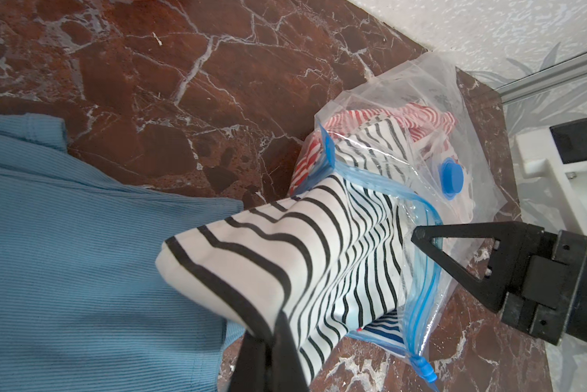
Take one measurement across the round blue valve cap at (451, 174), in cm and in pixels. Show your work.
Real span ≈ 5.0 cm
Endpoints: (448, 157), (455, 196)
Apparent span = √((455 - 448)² + (196 - 157)²) = 40 px
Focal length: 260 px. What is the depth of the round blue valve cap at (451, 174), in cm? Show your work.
Depth = focal length × real span / apparent span = 260 × 5.0 / 40 = 32.5 cm
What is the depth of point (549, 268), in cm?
16.5
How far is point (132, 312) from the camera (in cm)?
17.8
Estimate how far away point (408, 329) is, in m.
0.230
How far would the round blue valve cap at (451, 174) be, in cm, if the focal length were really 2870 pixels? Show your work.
Depth = focal length × real span / apparent span = 2870 × 5.0 / 40 = 358.8 cm
